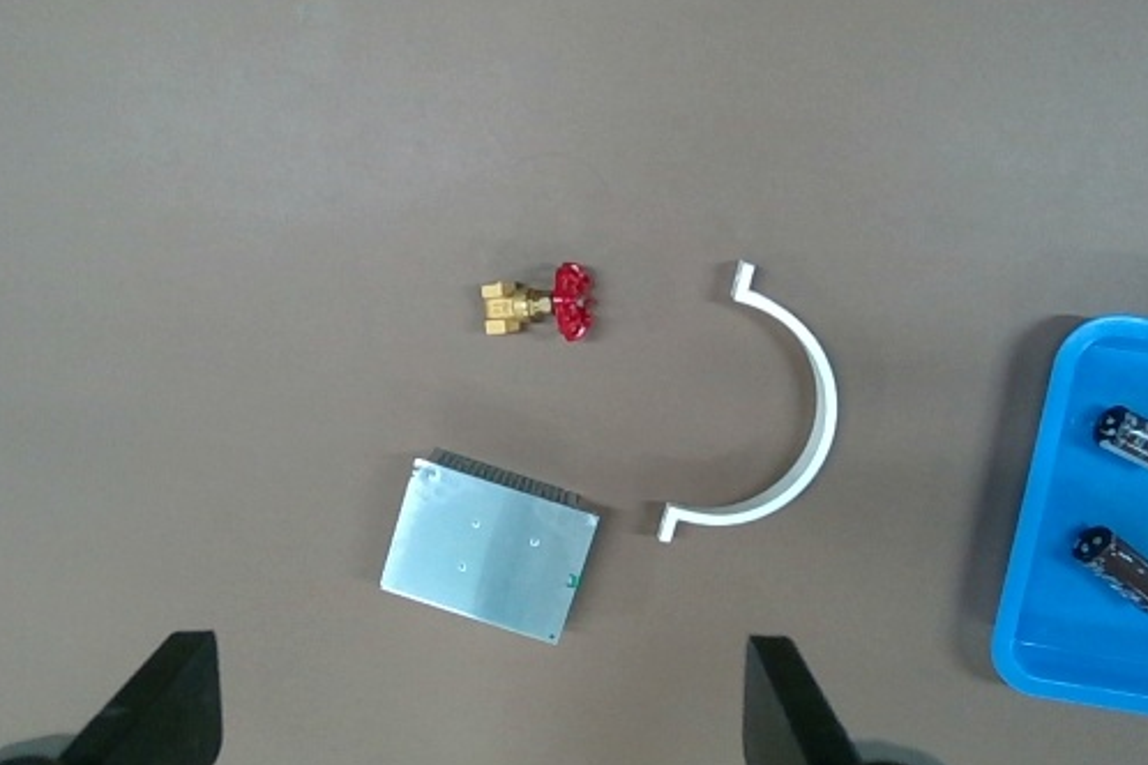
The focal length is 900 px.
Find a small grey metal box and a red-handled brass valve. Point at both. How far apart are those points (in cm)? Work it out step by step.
Small grey metal box: at (487, 570), depth ~ 60.9 cm
Red-handled brass valve: at (542, 307), depth ~ 59.4 cm
Difference in the image plane ~ 18.2 cm
Depth difference = 60.9 - 59.4 = 1.5 cm
Straight-line distance = sqrt(difference in the image plane**2 + depth difference**2) = sqrt(18.2**2 + 1.5**2) = 18.3 cm
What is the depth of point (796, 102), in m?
0.59
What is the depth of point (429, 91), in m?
0.61
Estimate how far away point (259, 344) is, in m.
0.64
